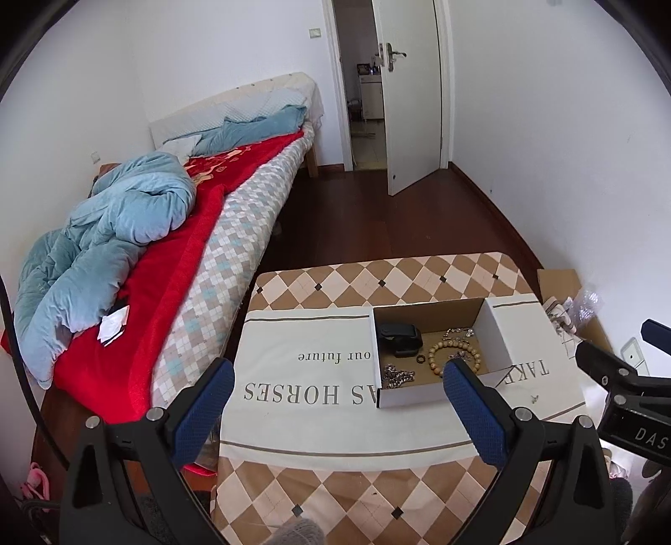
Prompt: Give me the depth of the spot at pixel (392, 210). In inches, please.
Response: About 61.0 inches.

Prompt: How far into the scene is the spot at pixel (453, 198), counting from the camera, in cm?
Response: It's 161.9 centimeters away.

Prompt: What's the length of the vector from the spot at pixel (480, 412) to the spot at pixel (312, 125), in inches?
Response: approx 82.9 inches

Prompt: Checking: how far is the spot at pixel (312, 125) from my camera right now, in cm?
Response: I'd estimate 172.4 centimeters.

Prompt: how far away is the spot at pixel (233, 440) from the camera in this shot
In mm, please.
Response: 294 millimeters from the camera.

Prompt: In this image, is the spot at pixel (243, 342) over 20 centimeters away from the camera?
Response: Yep

